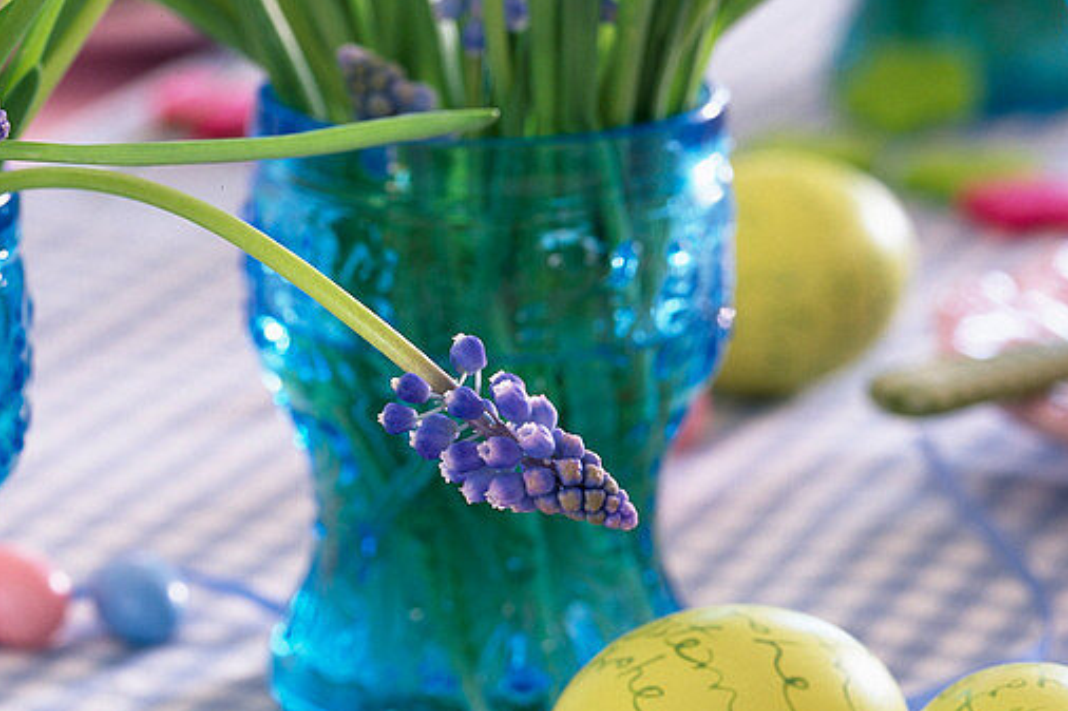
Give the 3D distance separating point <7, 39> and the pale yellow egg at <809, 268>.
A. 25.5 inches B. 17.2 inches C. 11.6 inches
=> C
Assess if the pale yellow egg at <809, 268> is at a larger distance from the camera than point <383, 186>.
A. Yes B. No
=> A
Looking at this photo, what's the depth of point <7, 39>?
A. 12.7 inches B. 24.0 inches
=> B
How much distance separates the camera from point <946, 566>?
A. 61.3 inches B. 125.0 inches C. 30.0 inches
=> C
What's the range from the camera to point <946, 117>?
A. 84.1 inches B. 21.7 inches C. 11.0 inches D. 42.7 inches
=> D
